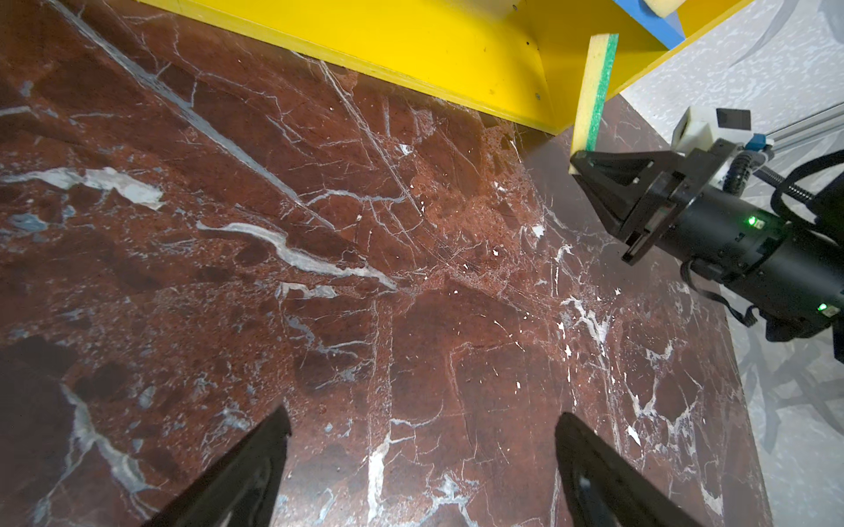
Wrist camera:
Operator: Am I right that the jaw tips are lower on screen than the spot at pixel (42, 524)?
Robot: No.
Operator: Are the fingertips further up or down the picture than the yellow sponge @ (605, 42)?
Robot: Down.
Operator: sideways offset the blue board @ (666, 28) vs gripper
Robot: Right by 22.1 centimeters.
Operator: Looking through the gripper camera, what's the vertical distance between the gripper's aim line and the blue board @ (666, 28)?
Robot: Up by 14.4 centimeters.
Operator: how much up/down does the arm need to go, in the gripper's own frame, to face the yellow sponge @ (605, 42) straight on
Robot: Up by 13.3 centimeters.
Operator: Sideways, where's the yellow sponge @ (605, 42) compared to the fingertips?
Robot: Right by 16.7 centimeters.
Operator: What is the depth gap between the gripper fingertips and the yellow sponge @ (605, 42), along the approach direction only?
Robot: 24.9 centimeters.
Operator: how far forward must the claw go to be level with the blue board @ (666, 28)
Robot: 25.4 centimeters.
